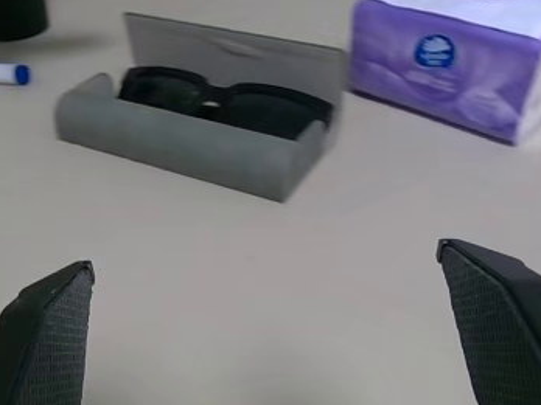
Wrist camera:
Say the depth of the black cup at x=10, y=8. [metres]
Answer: approx. 0.506 m
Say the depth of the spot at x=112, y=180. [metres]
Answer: approx. 0.351 m
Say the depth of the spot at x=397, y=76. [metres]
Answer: approx. 0.414 m
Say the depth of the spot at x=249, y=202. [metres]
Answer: approx. 0.338 m
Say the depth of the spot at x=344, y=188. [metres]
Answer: approx. 0.351 m
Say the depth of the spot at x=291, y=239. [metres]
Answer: approx. 0.314 m
